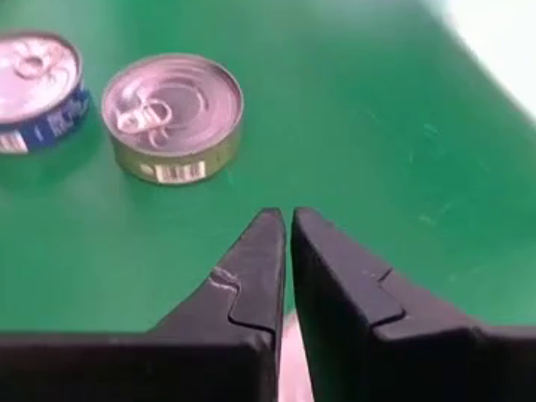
distance between the blue tin at [14, 93] and the green-labelled tin at [171, 116]: 3.9 inches
the green-labelled tin at [171, 116] width: 3.2 inches
